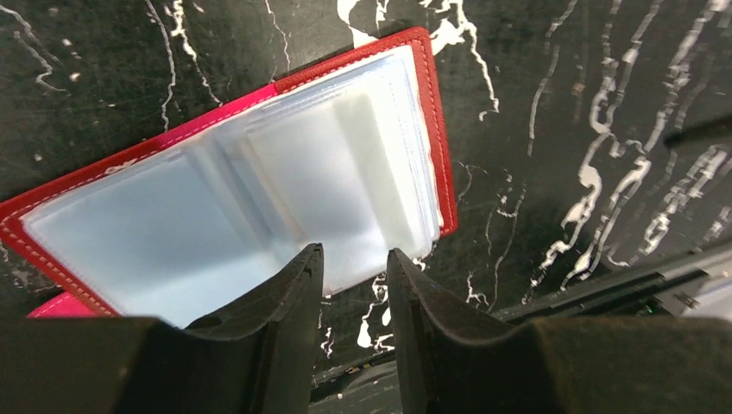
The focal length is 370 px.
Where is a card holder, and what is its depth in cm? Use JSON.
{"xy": [311, 164], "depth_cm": 14.1}
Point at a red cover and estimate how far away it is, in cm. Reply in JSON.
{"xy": [415, 36], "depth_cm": 13.7}
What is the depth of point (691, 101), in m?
0.22
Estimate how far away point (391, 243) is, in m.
0.17
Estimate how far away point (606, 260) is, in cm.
29.2
